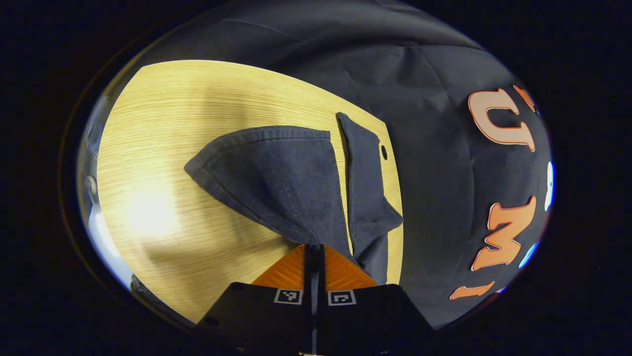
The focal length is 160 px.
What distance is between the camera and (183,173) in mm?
112

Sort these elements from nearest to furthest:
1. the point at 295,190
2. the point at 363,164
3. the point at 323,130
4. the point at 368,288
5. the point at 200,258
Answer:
the point at 368,288 < the point at 200,258 < the point at 295,190 < the point at 323,130 < the point at 363,164

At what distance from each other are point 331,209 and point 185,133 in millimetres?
229

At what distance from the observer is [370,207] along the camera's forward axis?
14.11 inches

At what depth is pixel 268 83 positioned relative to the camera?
19.5 centimetres

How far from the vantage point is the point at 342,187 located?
0.288 meters

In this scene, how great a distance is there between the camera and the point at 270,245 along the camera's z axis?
168 mm

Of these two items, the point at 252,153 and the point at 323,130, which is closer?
the point at 252,153

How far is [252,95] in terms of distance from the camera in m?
0.173

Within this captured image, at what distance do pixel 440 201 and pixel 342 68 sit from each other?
807 mm

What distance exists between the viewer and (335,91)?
655 millimetres

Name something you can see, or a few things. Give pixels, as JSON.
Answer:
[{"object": "wooden table", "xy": [187, 109]}]

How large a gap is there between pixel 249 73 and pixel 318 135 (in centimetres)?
16.6

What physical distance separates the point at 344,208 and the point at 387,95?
2.180 feet

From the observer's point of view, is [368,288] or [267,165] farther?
[267,165]

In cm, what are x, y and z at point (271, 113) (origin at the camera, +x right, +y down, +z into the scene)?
(-6.1, -10.7, 19.6)

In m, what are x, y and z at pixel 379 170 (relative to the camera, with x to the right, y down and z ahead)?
(0.187, -0.036, 0.432)

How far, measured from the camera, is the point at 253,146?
0.165 meters
